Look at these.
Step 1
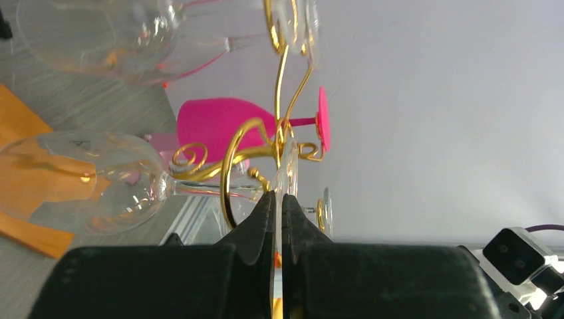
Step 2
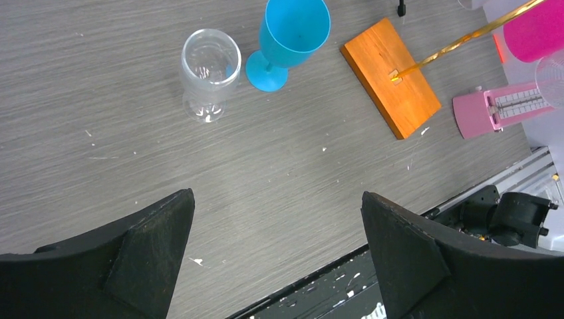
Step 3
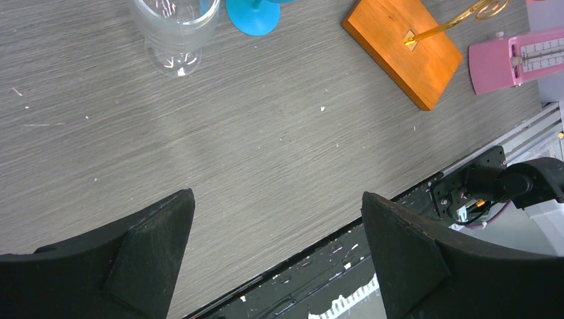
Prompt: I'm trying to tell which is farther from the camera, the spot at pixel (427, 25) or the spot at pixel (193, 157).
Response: spot at pixel (427, 25)

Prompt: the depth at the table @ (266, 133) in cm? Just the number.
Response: 40.7

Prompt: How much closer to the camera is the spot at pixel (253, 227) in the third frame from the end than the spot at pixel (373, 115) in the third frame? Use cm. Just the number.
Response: 37.8

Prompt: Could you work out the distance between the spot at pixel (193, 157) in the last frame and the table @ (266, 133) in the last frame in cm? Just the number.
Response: 10.5

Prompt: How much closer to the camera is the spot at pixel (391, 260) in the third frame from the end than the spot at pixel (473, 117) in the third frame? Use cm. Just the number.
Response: 52.1

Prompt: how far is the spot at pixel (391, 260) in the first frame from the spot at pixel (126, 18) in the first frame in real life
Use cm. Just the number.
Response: 21.4

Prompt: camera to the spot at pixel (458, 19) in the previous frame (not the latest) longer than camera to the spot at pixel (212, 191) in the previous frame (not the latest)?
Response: yes

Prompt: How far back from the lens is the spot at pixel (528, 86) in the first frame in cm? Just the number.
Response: 51.8

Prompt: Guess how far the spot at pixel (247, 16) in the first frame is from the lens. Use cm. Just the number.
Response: 52.6

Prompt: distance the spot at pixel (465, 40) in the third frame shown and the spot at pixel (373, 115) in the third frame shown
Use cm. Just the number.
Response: 25.1

